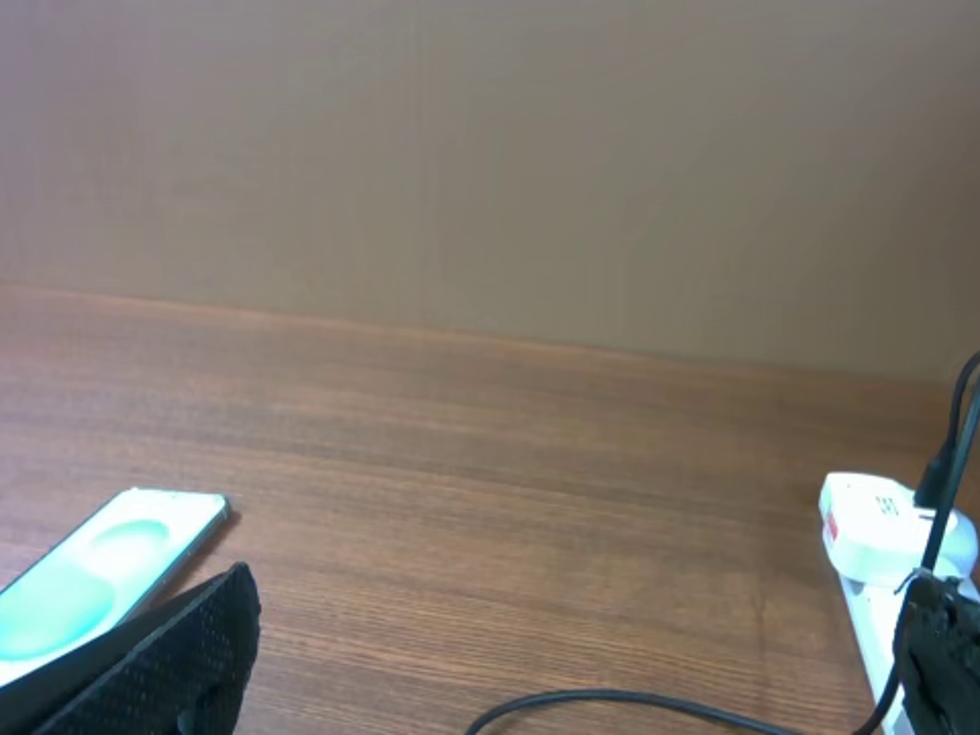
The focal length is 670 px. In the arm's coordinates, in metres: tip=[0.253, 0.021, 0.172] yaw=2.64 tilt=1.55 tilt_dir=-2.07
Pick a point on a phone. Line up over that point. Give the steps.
Phone: pixel (92, 580)
Spot straight below the gripper: below the picture
Offset right in the picture ≈ -0.230 m
Offset up in the picture ≈ 0.174 m
Picture right, in the arm's axes = (cos(yaw), sin(yaw)) = (cos(2.64), sin(2.64)) = (-0.877, 0.481)
Picture up, in the arm's axes = (-sin(yaw), cos(yaw)) = (-0.481, -0.877)
Move = offset right × picture right + offset up × picture up = -0.230 × (-0.877, 0.481) + 0.174 × (-0.481, -0.877) = (0.118, -0.263) m
Goal = tip + move = (0.253, 0.021) + (0.118, -0.263) = (0.371, -0.242) m
Distance to move = √(0.118² + (-0.263)²) = 0.288 m
Lined up already (within 0.02 m)? 0.288 ≥ 0.02, so no
